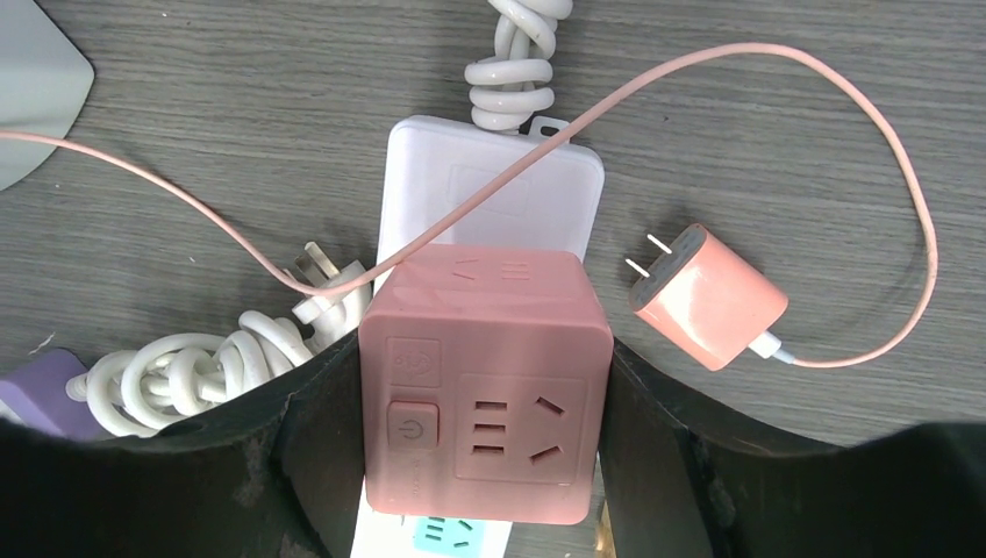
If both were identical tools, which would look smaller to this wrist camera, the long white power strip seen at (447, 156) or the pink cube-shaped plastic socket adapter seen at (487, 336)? The long white power strip
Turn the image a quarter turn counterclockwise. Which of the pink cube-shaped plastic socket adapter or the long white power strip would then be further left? The long white power strip
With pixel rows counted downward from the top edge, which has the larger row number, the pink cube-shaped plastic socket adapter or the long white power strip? The pink cube-shaped plastic socket adapter
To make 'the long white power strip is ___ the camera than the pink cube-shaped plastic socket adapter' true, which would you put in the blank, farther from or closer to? Farther from
